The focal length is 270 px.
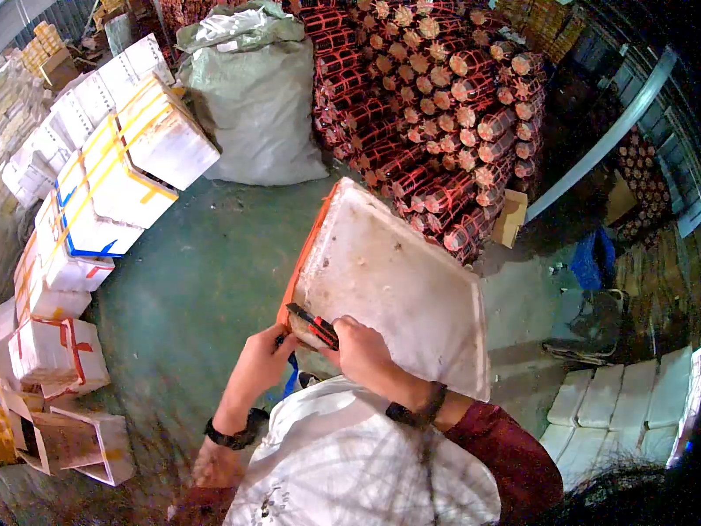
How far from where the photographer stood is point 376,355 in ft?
1.284

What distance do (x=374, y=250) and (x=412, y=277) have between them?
0.126m

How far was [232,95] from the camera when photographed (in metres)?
1.032

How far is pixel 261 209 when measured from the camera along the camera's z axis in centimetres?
175.4

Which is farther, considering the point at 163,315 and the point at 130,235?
the point at 163,315

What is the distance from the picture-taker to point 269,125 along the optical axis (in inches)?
50.73

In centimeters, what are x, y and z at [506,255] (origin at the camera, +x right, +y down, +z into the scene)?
(125.2, -5.7, 188.9)

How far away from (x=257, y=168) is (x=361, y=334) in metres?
1.501

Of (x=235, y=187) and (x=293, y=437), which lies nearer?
(x=293, y=437)

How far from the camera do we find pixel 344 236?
62.5 centimetres

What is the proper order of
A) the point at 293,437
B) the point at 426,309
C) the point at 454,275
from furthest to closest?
the point at 454,275
the point at 426,309
the point at 293,437

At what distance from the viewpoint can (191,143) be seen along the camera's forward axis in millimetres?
1048

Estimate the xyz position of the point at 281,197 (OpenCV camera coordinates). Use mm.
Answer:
(-480, -463, 1811)

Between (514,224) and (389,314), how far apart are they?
69.45 inches

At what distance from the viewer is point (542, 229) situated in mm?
1831

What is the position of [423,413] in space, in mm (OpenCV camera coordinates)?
(120, 232, 362)

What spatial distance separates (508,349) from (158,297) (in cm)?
273.0

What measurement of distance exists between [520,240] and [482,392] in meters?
1.726

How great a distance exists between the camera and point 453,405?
35.9 centimetres

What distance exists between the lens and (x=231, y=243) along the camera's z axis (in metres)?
1.643

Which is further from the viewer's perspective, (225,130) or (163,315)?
(163,315)

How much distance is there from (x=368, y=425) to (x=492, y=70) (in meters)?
1.866

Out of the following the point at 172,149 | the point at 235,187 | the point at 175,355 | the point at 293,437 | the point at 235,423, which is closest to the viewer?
the point at 235,423
